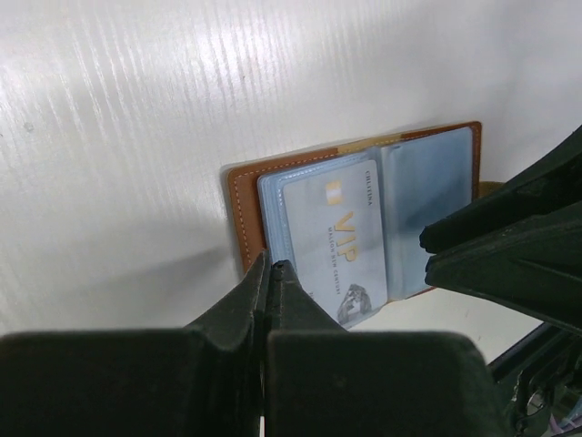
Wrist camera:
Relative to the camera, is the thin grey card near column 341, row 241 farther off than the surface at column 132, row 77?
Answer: yes
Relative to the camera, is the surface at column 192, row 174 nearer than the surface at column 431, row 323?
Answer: yes
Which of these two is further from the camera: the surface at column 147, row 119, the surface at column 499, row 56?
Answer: the surface at column 499, row 56
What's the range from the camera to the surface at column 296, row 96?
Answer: 164 mm
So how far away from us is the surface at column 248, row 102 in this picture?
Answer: 153 mm
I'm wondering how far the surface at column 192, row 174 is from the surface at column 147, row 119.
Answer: 27 mm
